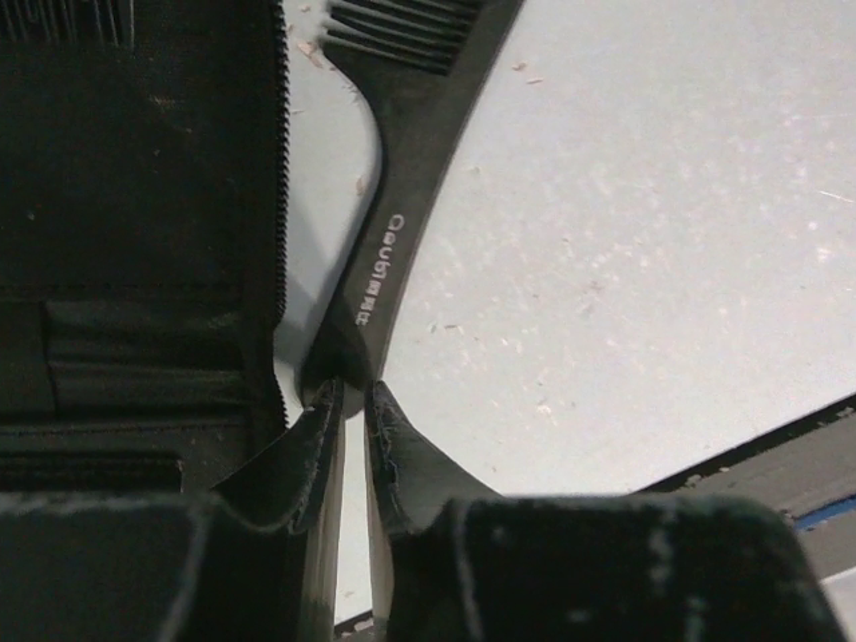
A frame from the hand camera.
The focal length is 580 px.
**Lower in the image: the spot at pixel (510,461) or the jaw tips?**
The spot at pixel (510,461).

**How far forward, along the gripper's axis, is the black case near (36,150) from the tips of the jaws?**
About 0.009 metres.

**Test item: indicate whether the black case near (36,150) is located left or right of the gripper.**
Left.

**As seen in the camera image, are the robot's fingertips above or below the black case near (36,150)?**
Below.

